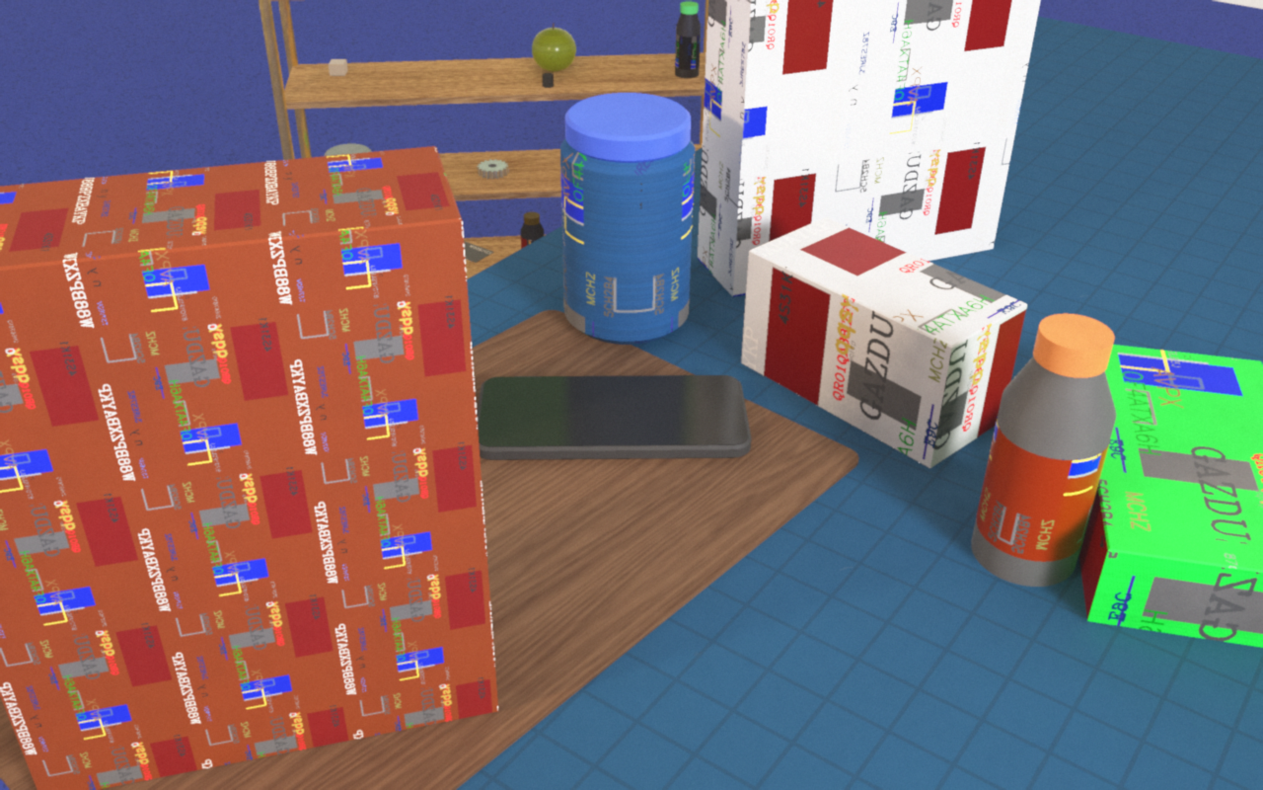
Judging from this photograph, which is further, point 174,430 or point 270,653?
point 270,653

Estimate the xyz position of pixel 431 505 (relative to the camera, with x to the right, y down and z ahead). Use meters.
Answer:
(-0.069, 0.038, 0.426)

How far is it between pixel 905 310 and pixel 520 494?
0.697 ft

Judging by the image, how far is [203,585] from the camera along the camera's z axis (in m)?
0.419

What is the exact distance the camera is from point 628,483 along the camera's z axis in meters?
0.615

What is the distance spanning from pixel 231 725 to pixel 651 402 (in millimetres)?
284

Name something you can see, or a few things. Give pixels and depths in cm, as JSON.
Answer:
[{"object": "bottle", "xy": [1047, 455], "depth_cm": 51.9}, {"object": "box", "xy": [880, 338], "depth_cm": 62.2}]

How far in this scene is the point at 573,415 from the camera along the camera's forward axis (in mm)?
649

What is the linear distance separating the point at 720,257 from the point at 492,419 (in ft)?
0.698

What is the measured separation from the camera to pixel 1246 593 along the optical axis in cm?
51.3

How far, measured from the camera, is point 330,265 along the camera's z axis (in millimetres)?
368

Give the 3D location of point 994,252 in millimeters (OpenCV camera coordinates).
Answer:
(245, -96, 832)

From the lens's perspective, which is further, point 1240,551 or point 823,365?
point 823,365

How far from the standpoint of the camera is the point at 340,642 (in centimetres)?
44.9

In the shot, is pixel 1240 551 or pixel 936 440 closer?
pixel 1240 551

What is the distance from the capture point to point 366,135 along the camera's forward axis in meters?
3.344

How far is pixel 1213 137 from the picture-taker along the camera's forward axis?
3.300ft

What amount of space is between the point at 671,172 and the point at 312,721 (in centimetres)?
34.6
